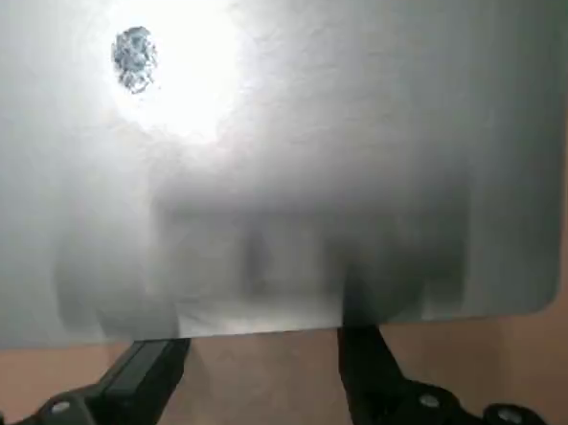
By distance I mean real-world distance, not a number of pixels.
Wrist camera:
[request] Measure the straight-line distance from point <480, 385> to point <31, 399>. Roughly is fine. Tell me briefly.
[reply] The distance of point <480, 385> from point <31, 399> is about 249 millimetres.
[request] From the camera, how far is point <62, 359>? Roughly is fine. Use a full sentence.
[reply] In this image, the depth of point <62, 359> is roughly 197 millimetres.
[request] What distance separates point <51, 362> from the camera? Roughly is fine. Use a full sentence.
[reply] In this image, the depth of point <51, 362> is roughly 197 millimetres.
[request] From this vantage point, how far off is point <30, 397>? Roughly is fine. Tell me briefly.
[reply] Point <30, 397> lies at roughly 200 millimetres from the camera.
[request] point <84, 375> further than 400 millimetres from cam
[reply] No.
[request] Distance between point <51, 362> and point <30, 397> please
Roughly is fine. Tell me briefly.
[reply] The straight-line distance between point <51, 362> and point <30, 397> is 26 millimetres.
[request] Next, the distance between point <478, 388> and point <84, 375>. Roughly is fine. Use a full sentence.
[reply] Point <84, 375> lies at a distance from point <478, 388> of about 218 millimetres.
[request] distance camera point <478, 388>
Roughly is fine. Tell me briefly.
[reply] Point <478, 388> sits 204 millimetres from the camera.
